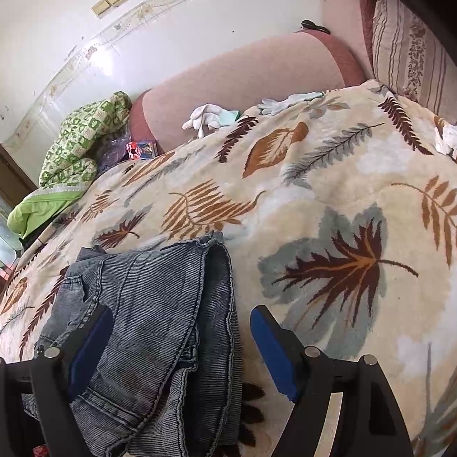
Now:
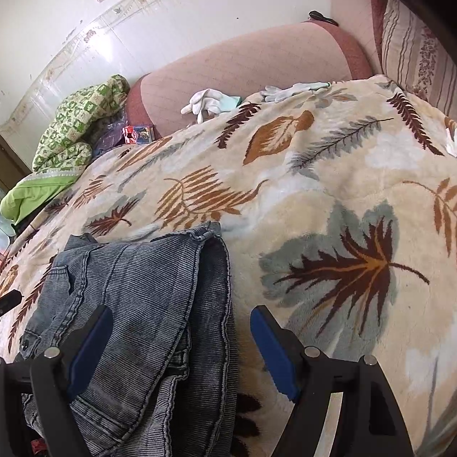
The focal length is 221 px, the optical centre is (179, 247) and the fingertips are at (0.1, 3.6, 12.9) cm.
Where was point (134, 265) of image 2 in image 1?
[146, 271]
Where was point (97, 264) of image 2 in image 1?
[111, 272]
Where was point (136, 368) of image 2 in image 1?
[149, 362]
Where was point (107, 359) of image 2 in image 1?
[122, 356]
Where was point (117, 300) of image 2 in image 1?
[132, 302]
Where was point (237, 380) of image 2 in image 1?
[242, 370]
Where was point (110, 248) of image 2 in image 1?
[123, 257]
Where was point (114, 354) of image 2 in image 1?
[129, 350]
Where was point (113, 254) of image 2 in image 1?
[126, 262]
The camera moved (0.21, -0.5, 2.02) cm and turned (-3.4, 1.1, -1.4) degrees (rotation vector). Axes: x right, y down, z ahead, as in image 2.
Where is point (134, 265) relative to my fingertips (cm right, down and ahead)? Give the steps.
Match in image 1: (146, 271)
Lens distortion: small
With the camera's turn undone = (146, 271) rotated by (3.4, -1.1, 1.4) degrees = (141, 257)
Disparity in y = 257 − 265 = -8 px, too small to triangulate
Depth by eye ≈ 15.7 cm
Right of the camera = (x − centre x) × depth ÷ focal length = (134 − 179) × 15.7 ÷ 221 = -3.2 cm
Down from the camera = (y − centre y) × depth ÷ focal length = (265 − 247) × 15.7 ÷ 221 = 1.3 cm
From the fingertips = (right, down, depth) − fingertips = (-3.2, 1.3, 15.7) − (0.1, 3.6, 12.9) = (-3.3, -2.3, 2.8) cm
Would the fingertips close on that exact spot? no
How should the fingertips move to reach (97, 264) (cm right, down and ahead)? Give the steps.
Match in image 1: (111, 272)
Lens distortion: small
With the camera's turn undone = (111, 272) rotated by (3.4, -1.1, 1.4) degrees = (106, 257)
Disparity in x = 106 − 97 = 9 px, too small to triangulate
Depth by eye ≈ 18.1 cm
Right of the camera ≈ -7.2 cm
Down from the camera ≈ 1.5 cm
From the fingertips = (right, down, depth) − fingertips = (-7.2, 1.5, 18.1) − (0.1, 3.6, 12.9) = (-7.3, -2.1, 5.2) cm
Would the fingertips close on that exact spot? no
